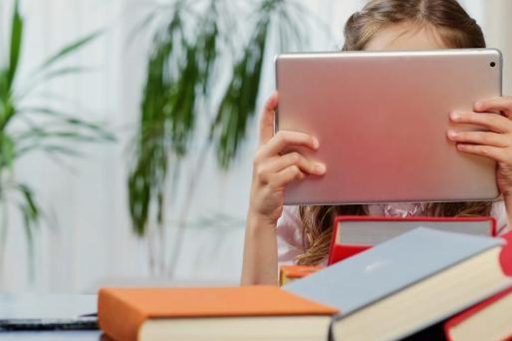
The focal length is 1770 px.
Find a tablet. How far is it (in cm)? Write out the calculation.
Position in the image: (387, 124)
Edges: (276, 119), (494, 114)
Apparent span = sqrt((494 - 276)^2 + (119 - 114)^2) = 218 px
Real span ≈ 24.3 cm
Distance from the camera = focal length * real span / apparent span = 1770 * 24.3 / 218 = 197.3 cm
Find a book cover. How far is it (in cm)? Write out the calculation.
Position in the image: (388, 267)
Edges: (288, 290), (501, 239)
Apparent span = sqrt((501 - 288)^2 + (290 - 239)^2) = 219 px
Real span ≈ 17.8 cm
Distance from the camera = focal length * real span / apparent span = 1770 * 17.8 / 219 = 143.9 cm
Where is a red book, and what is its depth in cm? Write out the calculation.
Position in the image: (392, 227)
Edges: (332, 240), (494, 219)
Apparent span = sqrt((494 - 332)^2 + (240 - 219)^2) = 163 px
Real span ≈ 15.5 cm
Distance from the camera = focal length * real span / apparent span = 1770 * 15.5 / 163 = 168.3 cm
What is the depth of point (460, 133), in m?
1.957
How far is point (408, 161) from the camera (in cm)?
197.8
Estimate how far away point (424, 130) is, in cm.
196.3
